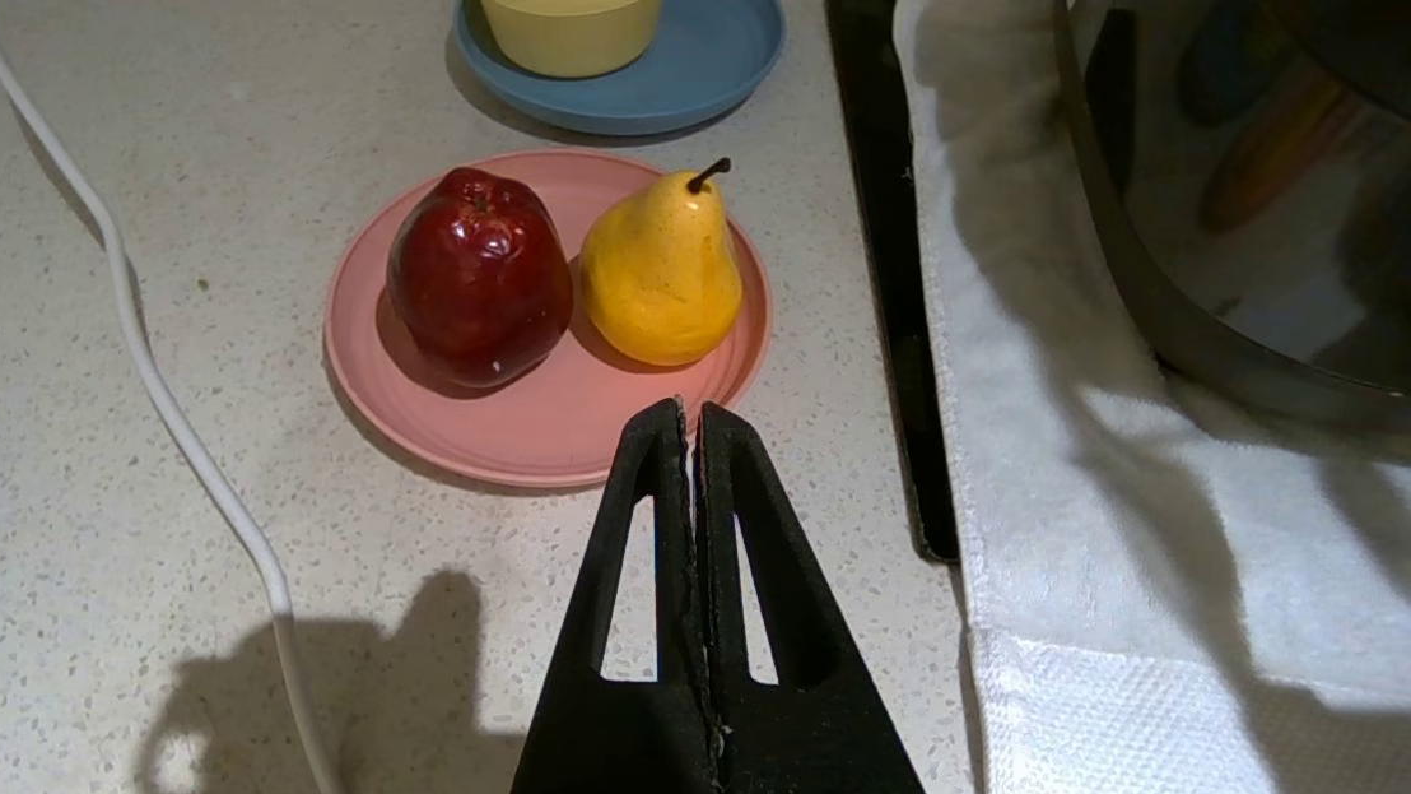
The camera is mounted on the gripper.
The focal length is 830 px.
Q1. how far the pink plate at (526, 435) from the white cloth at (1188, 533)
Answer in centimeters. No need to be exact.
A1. 27

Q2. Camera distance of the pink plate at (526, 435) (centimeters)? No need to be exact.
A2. 36

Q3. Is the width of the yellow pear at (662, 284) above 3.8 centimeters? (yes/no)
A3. yes

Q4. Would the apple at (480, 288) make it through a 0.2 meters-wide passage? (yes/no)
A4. yes

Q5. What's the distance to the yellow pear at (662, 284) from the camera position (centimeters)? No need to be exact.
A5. 34

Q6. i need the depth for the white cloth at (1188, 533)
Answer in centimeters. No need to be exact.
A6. 33

